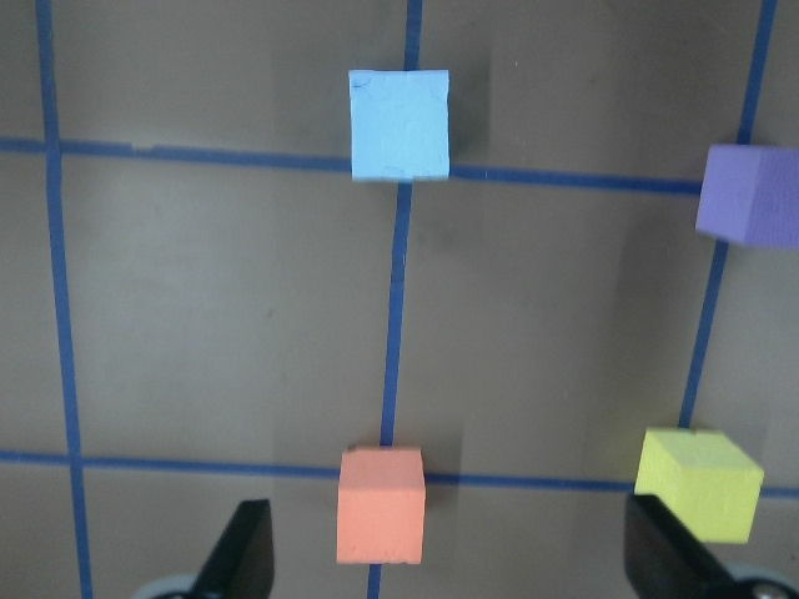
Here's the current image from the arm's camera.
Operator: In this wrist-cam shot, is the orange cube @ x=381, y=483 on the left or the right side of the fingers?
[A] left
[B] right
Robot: A
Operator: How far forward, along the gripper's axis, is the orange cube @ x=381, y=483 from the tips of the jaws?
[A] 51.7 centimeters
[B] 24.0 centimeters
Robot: B
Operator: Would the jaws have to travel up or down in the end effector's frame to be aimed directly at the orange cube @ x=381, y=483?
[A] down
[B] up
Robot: A
